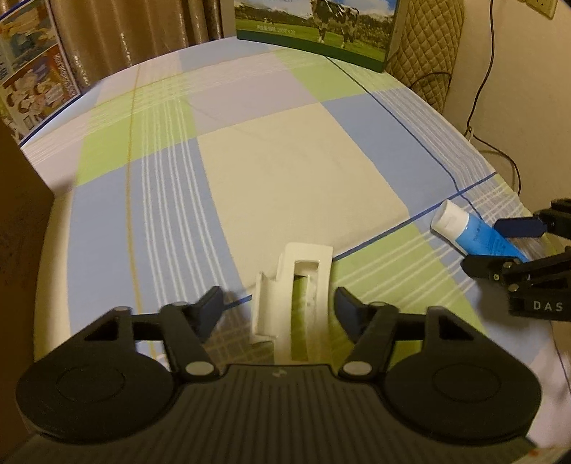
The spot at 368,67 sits 33 cm from the camera.
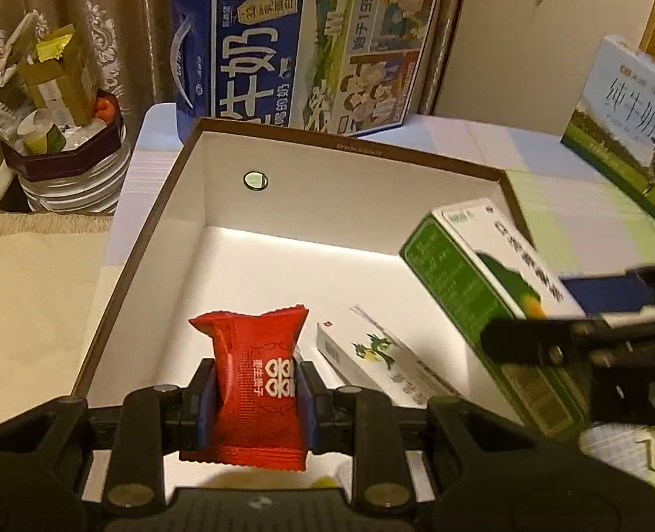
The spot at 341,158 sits 32 cm from the camera.
